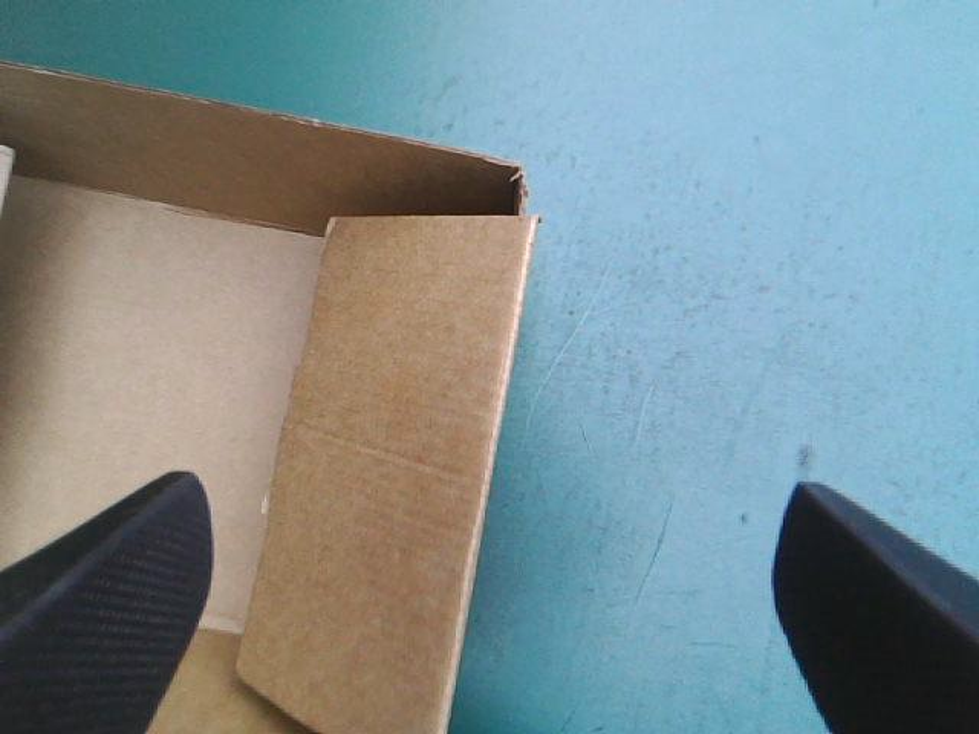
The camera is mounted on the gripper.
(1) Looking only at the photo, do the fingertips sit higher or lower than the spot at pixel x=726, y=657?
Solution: Higher
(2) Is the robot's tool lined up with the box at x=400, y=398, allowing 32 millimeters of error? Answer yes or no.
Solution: No
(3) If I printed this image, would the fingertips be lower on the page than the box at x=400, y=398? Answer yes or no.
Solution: Yes
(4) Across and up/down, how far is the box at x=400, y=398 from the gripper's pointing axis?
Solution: Left by 2.9 centimeters, then down by 3.0 centimeters
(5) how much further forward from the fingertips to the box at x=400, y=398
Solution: 11.2 centimeters
